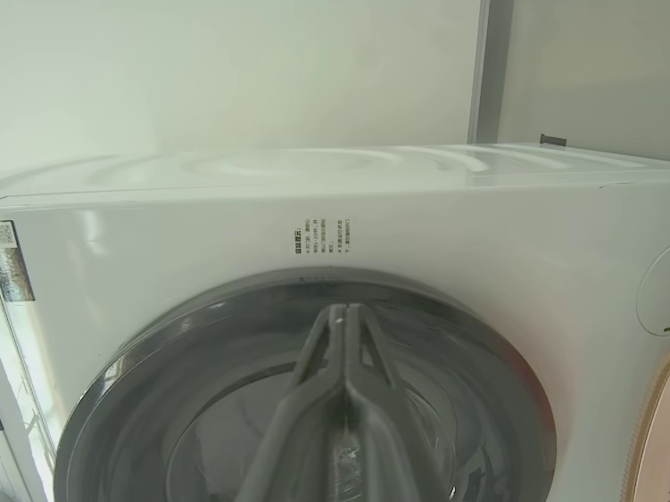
Can you tell how far the point at 151,366 is from the camera in cm? Return JSON.
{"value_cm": 38.4}
Please report the distance between the lens and the point at 594,386. Measure in cm. Return JSON.
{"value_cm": 45.4}
I'd like to know how much farther the point at 157,130 is than the point at 166,484 from where the camera is. Measure in cm. Return JSON.
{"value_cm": 51.9}
